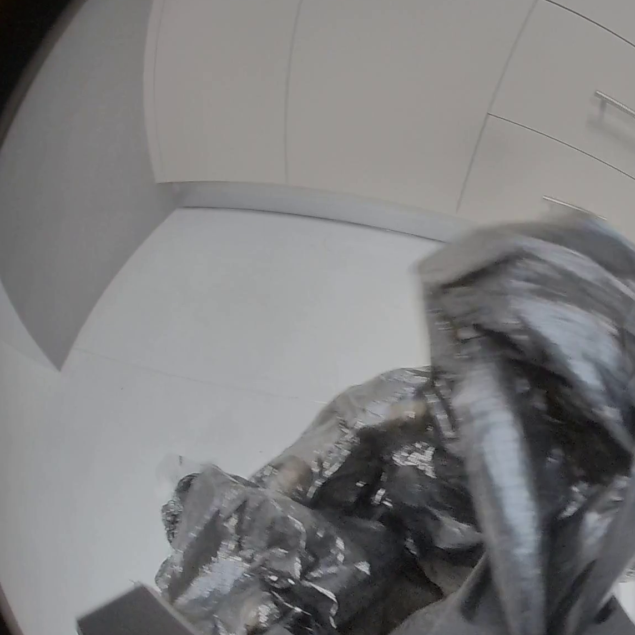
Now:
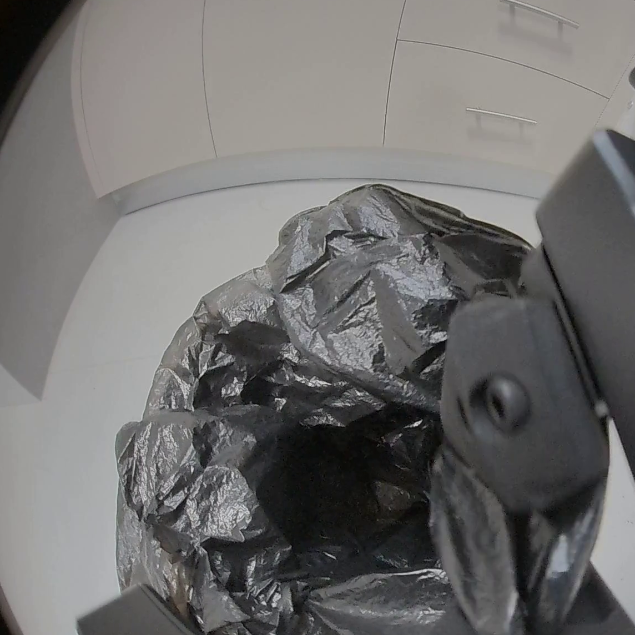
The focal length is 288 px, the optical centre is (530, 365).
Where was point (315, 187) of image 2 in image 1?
[381, 236]
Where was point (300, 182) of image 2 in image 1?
[367, 228]
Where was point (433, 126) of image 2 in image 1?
[508, 206]
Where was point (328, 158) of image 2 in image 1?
[400, 213]
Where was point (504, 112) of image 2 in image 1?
[577, 204]
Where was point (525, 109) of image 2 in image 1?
[598, 204]
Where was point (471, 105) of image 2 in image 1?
[548, 193]
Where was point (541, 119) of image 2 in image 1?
[610, 216]
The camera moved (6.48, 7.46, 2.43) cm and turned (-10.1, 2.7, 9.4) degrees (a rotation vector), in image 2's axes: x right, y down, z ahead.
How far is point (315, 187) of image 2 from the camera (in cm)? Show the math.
Same point in image 1: (381, 236)
Lens distortion: too large to triangulate
Depth ≈ 49.8 cm
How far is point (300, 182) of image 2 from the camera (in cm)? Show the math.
Same point in image 1: (367, 228)
Lens distortion: too large to triangulate
Depth ≈ 49.0 cm
